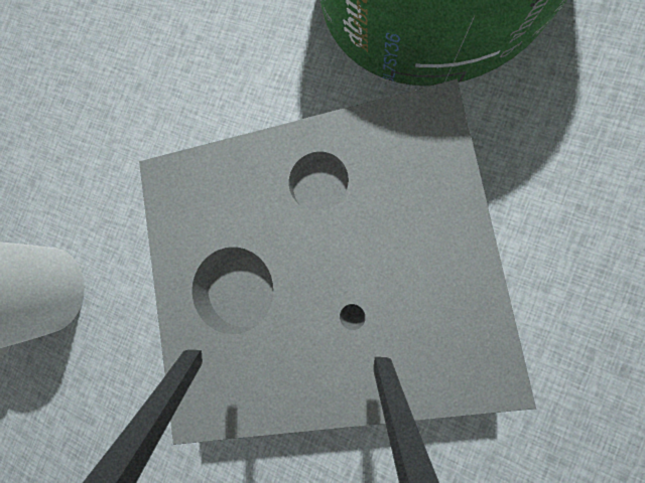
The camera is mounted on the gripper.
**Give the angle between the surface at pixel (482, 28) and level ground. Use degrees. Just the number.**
89

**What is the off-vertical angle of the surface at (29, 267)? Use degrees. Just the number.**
3

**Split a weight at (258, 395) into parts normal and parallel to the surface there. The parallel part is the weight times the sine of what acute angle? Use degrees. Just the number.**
0

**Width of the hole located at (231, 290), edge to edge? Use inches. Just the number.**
2.0

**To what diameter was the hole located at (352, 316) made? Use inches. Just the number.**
0.6

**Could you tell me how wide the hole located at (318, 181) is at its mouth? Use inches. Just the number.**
1.4

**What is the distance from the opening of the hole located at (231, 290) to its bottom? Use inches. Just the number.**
0.7

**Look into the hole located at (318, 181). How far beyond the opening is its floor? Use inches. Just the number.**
0.4

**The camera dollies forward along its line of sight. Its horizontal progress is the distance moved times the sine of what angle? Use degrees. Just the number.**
10

